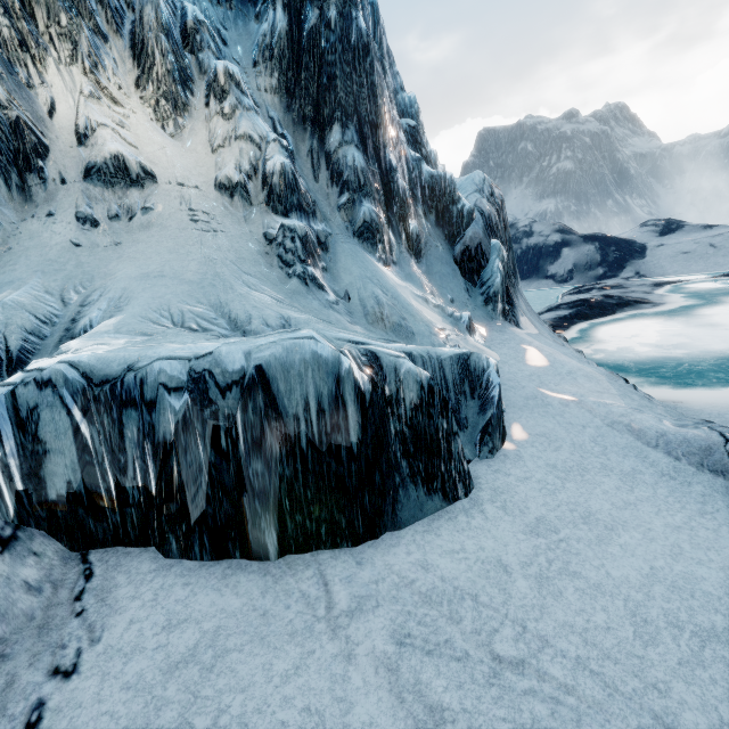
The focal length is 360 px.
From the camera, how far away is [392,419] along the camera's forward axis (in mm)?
2738

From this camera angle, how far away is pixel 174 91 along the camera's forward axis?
5.99 metres

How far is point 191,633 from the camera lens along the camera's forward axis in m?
1.94

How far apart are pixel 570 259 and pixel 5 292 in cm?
3676

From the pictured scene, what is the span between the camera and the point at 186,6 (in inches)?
264

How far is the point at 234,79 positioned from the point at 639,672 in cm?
890

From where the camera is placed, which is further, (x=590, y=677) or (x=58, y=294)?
(x=58, y=294)

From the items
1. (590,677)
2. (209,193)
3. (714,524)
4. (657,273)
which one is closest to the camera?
(590,677)

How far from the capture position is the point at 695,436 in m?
4.34

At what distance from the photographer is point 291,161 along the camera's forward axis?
6176mm

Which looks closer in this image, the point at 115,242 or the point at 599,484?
the point at 599,484

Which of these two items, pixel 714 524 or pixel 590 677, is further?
pixel 714 524

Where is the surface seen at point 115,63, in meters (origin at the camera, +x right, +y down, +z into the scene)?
(-3.93, -4.75, 5.75)

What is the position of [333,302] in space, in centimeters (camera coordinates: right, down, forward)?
(-45, -89, 525)

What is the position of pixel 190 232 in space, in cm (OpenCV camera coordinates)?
(-234, -178, 492)

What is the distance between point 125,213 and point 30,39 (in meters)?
2.66

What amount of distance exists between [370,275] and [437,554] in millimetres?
4672

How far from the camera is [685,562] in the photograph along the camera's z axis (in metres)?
2.91

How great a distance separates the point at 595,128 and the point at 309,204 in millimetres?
94140

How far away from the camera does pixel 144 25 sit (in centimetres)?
581

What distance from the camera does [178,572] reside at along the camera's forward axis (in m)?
2.18

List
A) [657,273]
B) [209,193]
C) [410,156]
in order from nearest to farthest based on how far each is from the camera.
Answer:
[209,193] < [410,156] < [657,273]

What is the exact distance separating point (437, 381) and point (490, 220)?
7357 millimetres
